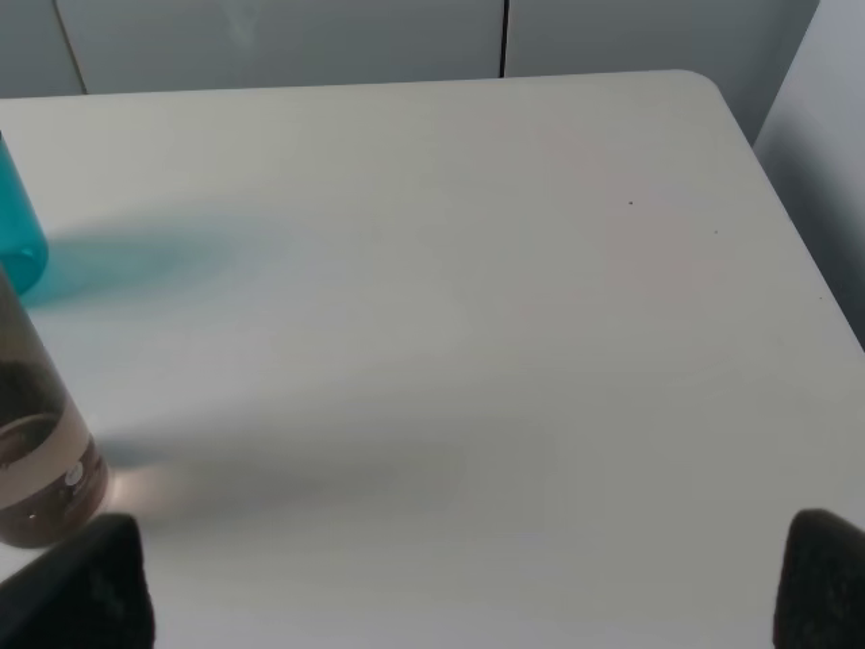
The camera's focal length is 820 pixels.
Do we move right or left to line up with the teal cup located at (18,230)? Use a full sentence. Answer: Measured against the claw, the teal cup located at (18,230) lies left.
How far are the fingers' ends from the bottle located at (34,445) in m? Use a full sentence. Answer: Right now, the bottle located at (34,445) is 0.279 m from the gripper tips.
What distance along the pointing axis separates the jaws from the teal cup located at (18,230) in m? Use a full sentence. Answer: For the fingertips to be even with the teal cup located at (18,230), the arm must advance 0.377 m.
